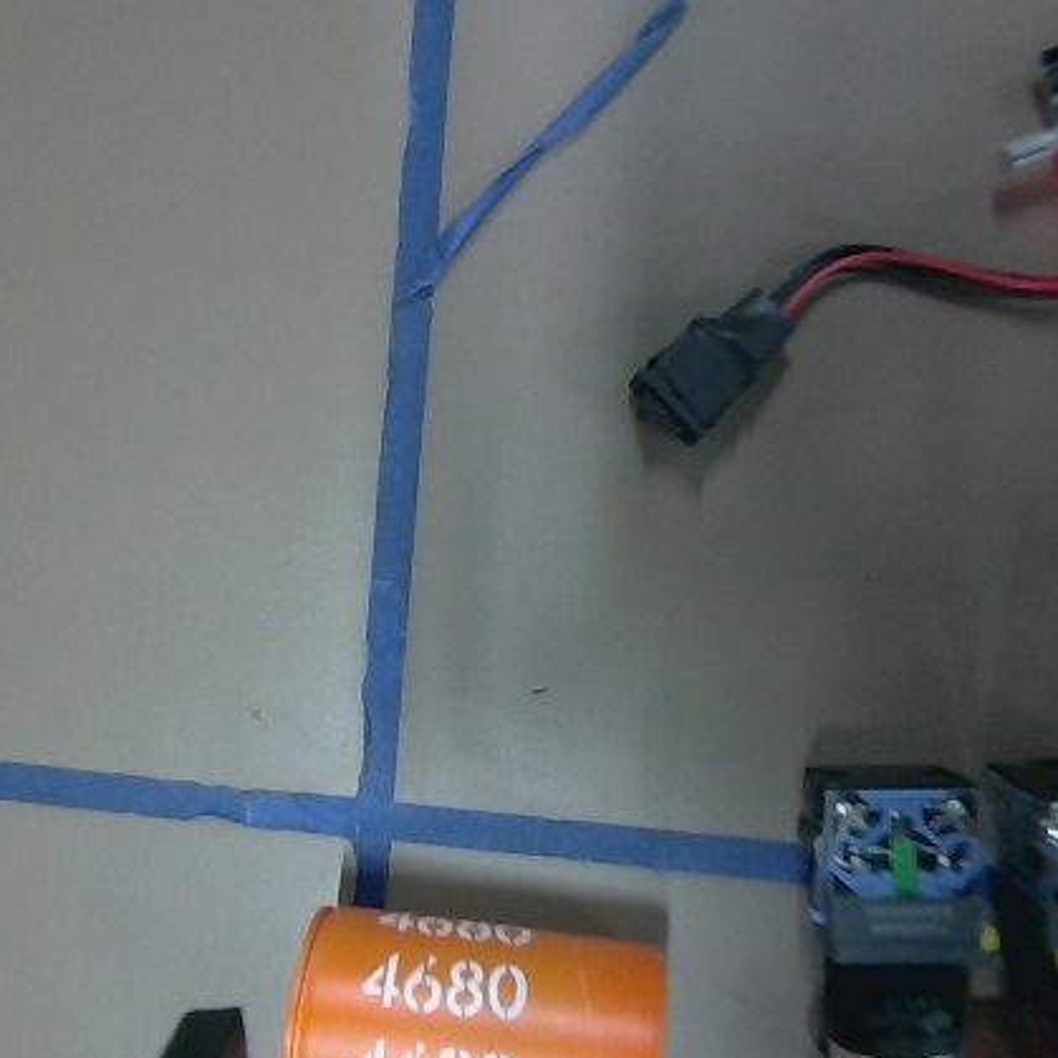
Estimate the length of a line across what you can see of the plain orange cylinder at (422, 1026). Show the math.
True size ~ 7.8 cm
Edge pixels: (291, 1009), (662, 1057)
Size in the image = sqrt((662 - 291)**2 + (1057 - 1009)**2) = 374 px
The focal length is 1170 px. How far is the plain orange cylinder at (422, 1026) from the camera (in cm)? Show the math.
Distance from the camera = focal length * true size / size in the image = 1170 * 7.8 / 374 = 24.4 cm
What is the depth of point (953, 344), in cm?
27.4
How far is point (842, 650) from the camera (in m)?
0.280
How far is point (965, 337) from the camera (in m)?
0.274
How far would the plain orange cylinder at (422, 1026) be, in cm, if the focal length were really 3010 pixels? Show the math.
Distance from the camera = focal length * true size / size in the image = 3010 * 7.8 / 374 = 62.8 cm
